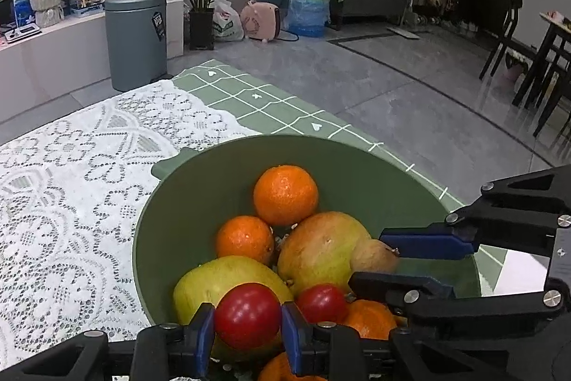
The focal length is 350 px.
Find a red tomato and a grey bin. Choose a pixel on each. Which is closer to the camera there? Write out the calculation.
Red tomato: pixel (248, 315), depth: about 14.1 cm
Grey bin: pixel (136, 16), depth: about 107.8 cm
Depths: 14.1 < 107.8
Closer to the camera: red tomato
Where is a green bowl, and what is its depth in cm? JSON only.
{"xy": [206, 188], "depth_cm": 23.2}
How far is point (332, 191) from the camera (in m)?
0.27
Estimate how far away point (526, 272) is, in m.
0.28
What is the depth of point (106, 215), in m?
0.29
